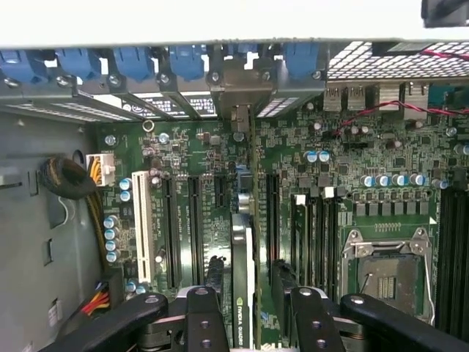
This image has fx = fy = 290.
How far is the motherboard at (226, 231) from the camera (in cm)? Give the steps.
Physical span: about 26.9 cm
Endpoints: (109, 243), (440, 210)
Span in the image = sqrt((440 - 109)^2 + (243 - 210)^2) = 333 px
Depth = focal length * physical span / span in the image = 290 * 26.9 / 333 = 23.4 cm
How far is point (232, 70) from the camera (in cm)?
11.4
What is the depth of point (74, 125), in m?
0.204
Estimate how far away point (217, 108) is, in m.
0.173
